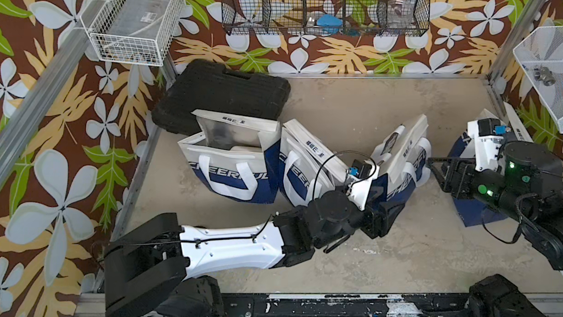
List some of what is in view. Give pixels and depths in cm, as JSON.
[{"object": "black base rail", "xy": [413, 313], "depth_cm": 77.3}, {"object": "small dark object in mesh basket", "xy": [543, 74], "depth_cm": 86.4}, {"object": "black plastic tool case", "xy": [202, 86], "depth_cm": 112.2}, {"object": "blue object in basket", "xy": [328, 23], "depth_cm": 96.1}, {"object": "white wire basket", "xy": [133, 18], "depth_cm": 86.4}]
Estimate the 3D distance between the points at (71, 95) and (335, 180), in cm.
61.4
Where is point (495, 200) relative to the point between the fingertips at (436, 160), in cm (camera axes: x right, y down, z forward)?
5.1, 4.6, -12.9
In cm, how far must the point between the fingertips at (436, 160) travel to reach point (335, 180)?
20.9
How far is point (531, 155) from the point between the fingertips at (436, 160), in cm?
21.3
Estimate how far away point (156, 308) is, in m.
0.461
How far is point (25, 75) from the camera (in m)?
0.626
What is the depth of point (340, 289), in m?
0.794
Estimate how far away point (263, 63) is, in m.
1.230
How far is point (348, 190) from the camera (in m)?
0.656
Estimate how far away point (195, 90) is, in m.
1.115
